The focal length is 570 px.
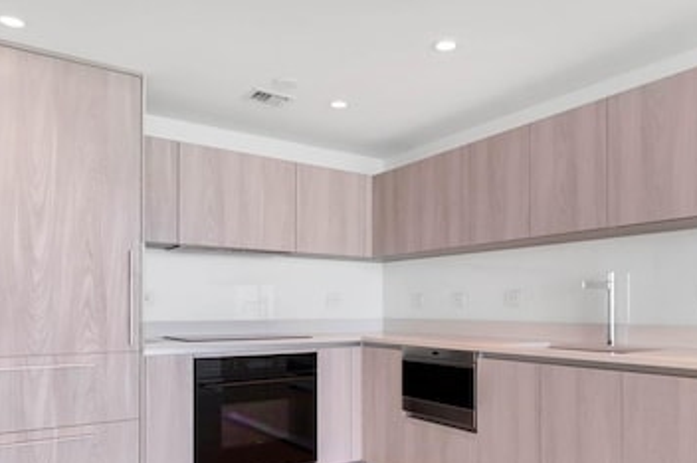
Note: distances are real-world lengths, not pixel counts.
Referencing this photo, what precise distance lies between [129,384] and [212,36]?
5.70 ft

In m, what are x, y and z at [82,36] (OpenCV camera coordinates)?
(-1.19, -0.86, 2.76)

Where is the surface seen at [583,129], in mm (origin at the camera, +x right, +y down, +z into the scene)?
(1141, -481, 2777)

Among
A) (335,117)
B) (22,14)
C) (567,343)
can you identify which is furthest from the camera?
(335,117)

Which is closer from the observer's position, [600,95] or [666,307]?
[666,307]

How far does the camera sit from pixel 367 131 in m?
4.11

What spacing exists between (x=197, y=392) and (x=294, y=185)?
155cm

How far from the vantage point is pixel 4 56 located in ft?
9.23

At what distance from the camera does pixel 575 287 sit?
10.2 ft

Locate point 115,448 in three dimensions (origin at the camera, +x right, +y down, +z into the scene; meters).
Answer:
(-1.16, 1.10, 2.82)

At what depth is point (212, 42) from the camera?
2.78 metres

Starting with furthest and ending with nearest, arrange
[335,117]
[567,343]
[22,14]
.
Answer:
[335,117] → [567,343] → [22,14]

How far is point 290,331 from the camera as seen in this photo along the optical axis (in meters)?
4.16

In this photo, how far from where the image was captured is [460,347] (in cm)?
289

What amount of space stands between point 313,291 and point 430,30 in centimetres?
226

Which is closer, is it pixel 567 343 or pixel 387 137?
pixel 567 343

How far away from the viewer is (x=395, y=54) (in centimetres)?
286

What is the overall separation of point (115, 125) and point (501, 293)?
2.41 meters

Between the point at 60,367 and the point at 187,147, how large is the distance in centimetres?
146

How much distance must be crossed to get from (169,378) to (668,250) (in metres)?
2.61

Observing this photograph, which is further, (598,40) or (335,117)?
(335,117)

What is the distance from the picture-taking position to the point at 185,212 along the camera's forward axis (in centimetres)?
351

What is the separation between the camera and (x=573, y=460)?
7.49 ft
